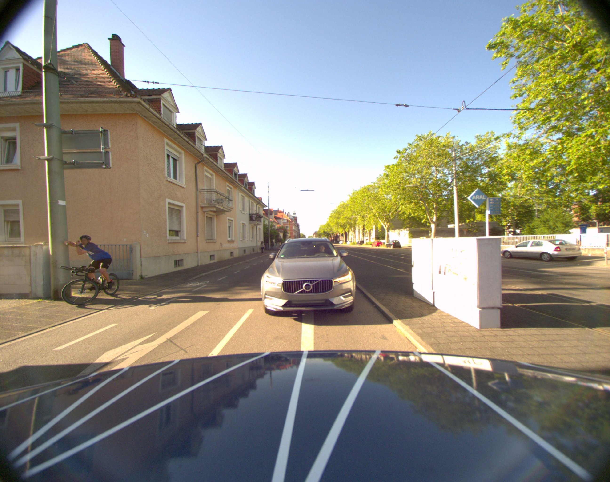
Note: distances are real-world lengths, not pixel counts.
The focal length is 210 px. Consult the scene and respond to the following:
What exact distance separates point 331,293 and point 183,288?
7.07 meters

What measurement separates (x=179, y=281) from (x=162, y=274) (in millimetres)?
1799

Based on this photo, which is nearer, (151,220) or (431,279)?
(431,279)

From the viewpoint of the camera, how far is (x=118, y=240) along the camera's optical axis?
9.25m

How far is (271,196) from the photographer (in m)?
37.8

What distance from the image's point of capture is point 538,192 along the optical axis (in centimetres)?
3604

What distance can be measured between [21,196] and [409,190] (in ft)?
107

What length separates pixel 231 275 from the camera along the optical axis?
37.6 feet

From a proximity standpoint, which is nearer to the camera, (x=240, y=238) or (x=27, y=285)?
(x=27, y=285)

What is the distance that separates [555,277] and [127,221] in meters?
17.0

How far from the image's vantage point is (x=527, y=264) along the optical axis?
42.0 ft

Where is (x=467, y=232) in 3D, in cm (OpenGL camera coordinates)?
(3283, 211, -4349)

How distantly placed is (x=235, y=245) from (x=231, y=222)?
2.20m

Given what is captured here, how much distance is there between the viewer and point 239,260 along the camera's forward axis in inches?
734

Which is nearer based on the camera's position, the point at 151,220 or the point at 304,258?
the point at 304,258

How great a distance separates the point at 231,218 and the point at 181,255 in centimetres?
869

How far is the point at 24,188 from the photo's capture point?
362 inches

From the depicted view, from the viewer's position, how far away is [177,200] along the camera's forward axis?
12.0 metres

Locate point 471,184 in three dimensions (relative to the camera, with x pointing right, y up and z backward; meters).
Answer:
(21.33, 7.55, -27.55)

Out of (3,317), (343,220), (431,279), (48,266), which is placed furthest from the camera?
(343,220)

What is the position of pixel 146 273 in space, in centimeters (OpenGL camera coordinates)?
(-712, -133, -956)

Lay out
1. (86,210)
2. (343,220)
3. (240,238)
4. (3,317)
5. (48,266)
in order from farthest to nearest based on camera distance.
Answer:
1. (343,220)
2. (240,238)
3. (86,210)
4. (48,266)
5. (3,317)

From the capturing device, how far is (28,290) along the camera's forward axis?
5.76 m
